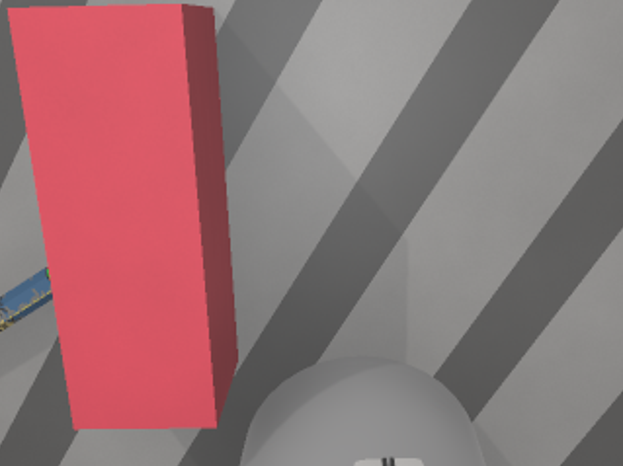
viewer distance to the block at (x=131, y=207) ... 196 mm.
the point at (x=143, y=45) or the point at (x=448, y=199) farther away ... The point at (x=448, y=199).
measured depth of the point at (x=145, y=0) ... 229 mm.
closest between the point at (x=426, y=402) and the point at (x=184, y=114) ... The point at (x=184, y=114).
estimated depth of the point at (x=332, y=349) ... 252 mm.
